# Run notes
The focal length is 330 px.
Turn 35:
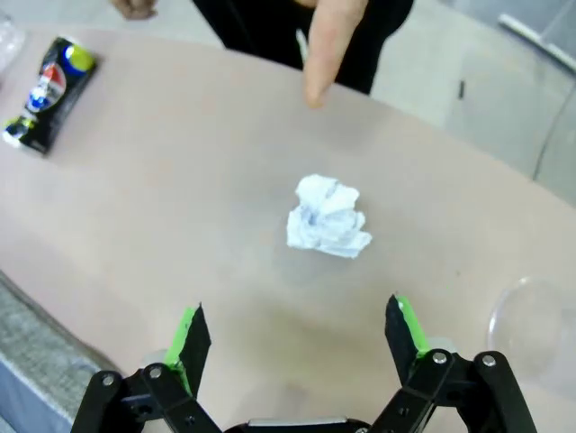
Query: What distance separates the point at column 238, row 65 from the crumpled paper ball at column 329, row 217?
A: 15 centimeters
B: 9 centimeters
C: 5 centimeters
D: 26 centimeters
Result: A
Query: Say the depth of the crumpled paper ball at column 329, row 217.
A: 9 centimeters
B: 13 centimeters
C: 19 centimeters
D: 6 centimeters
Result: C
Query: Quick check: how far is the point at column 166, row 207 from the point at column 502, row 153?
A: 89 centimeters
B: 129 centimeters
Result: B
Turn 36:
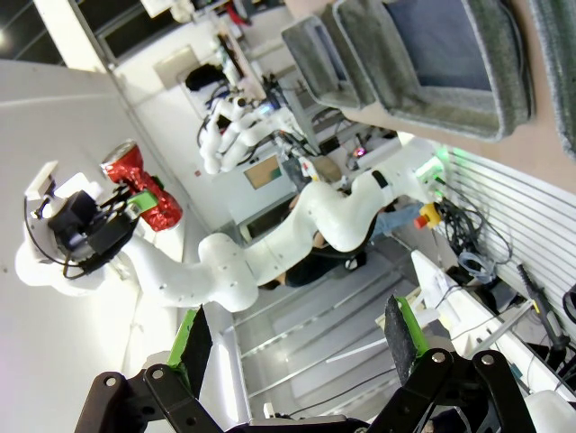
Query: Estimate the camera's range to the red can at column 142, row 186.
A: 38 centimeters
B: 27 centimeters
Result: A
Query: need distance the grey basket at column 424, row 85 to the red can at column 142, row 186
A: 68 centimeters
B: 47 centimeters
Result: B
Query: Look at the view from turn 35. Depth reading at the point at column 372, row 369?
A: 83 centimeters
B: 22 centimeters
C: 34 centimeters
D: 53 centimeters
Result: B
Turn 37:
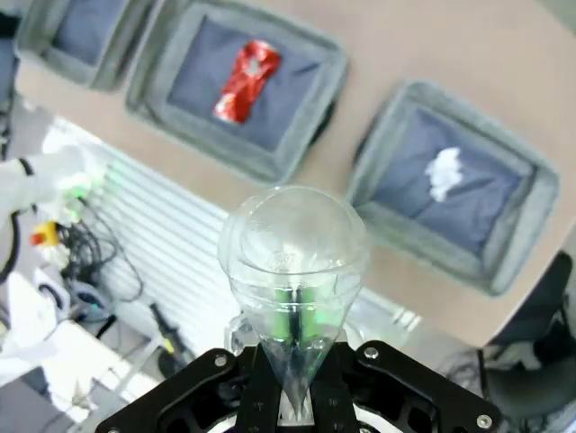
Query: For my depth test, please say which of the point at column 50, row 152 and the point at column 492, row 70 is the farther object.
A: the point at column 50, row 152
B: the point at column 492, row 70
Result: A
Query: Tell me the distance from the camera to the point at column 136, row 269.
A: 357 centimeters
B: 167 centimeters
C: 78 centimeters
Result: C
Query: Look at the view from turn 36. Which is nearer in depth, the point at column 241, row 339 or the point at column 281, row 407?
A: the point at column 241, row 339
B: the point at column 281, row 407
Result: B
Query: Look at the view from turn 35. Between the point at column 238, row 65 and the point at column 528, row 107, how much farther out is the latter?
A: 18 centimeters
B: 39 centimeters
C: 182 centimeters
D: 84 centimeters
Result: D
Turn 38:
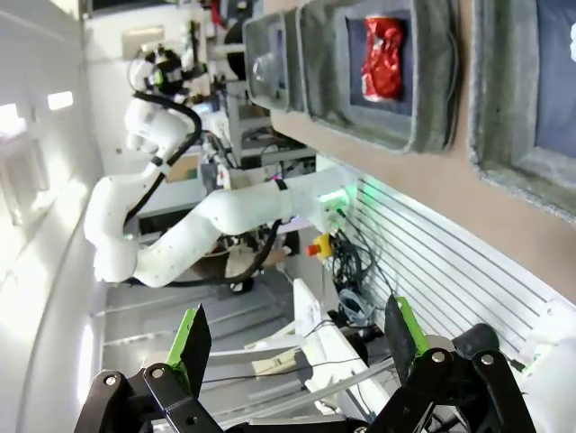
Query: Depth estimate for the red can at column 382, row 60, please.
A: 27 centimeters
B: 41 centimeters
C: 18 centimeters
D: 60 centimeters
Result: B
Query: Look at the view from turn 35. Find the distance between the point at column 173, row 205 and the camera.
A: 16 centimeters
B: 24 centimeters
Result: B
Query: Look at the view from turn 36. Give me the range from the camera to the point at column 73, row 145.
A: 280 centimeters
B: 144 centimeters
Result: A
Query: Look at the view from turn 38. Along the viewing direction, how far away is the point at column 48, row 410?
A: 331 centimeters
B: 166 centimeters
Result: B
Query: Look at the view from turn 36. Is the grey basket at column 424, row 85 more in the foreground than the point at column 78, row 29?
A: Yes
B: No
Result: A
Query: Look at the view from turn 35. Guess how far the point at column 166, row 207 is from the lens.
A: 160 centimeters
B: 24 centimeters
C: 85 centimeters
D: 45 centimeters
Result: B
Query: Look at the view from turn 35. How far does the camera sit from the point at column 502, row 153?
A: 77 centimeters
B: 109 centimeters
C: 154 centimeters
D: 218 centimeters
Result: B
